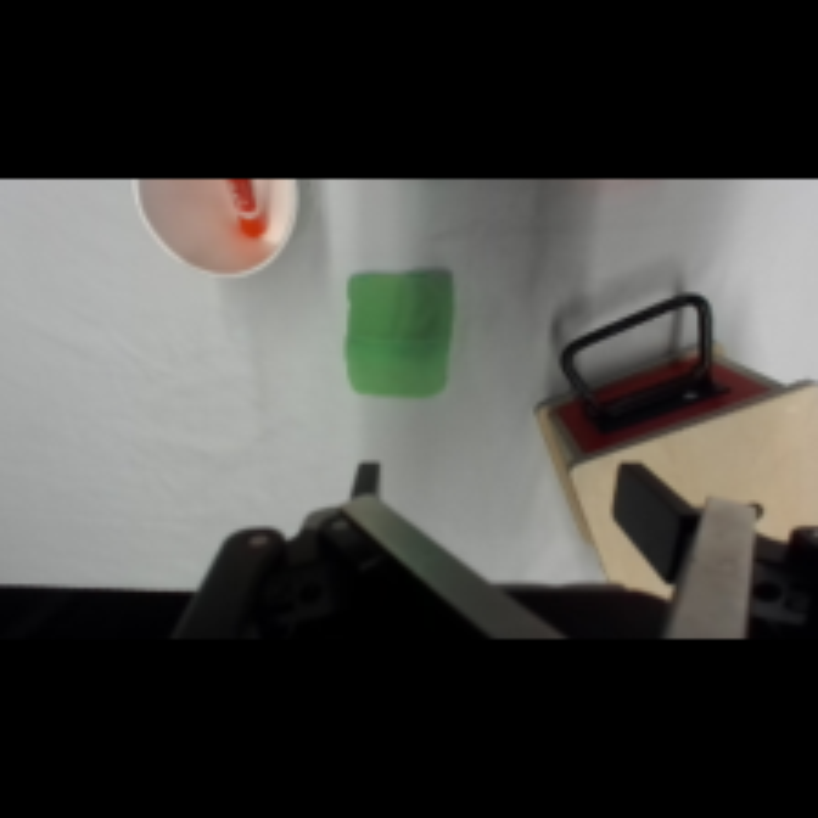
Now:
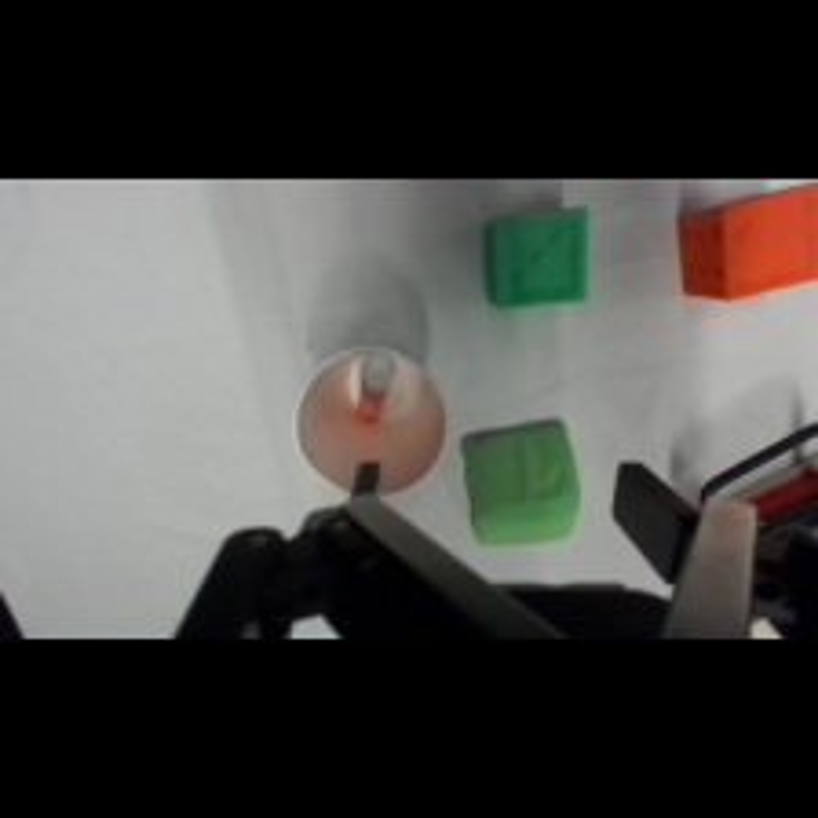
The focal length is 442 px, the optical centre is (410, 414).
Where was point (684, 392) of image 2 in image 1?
[573, 260]
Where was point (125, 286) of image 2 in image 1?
out of view
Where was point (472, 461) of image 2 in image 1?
[352, 296]
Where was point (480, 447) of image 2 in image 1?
[362, 283]
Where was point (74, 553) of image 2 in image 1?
out of view
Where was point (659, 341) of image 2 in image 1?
[555, 199]
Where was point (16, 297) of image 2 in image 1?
out of view
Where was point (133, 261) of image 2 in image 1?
out of view
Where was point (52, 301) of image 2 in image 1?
out of view
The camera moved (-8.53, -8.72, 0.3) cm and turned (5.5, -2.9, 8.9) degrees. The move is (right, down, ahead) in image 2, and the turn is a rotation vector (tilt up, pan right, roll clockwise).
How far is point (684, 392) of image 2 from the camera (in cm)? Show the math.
In image 1: (573, 260)
Lens distortion: small
With the camera's turn undone = (573, 260) rotated by (-5.5, 2.9, -8.9) degrees = (571, 279)
Parallax in x = 571 - 684 = -113 px
Pixels from centre = 571 - 410 = 161 px
Depth = (focal length · move right - pixels from centre · move ahead) / parallax = (442 · (-8.53) - 161 · 0.3) / (-113) = (-3770.26 - 48.3) / (-113) = -3818.56 / (-113) = 33.8 cm
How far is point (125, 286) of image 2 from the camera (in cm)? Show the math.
In image 1: out of view, so can't triangulate
Depth by eye ≈ 33.9 cm
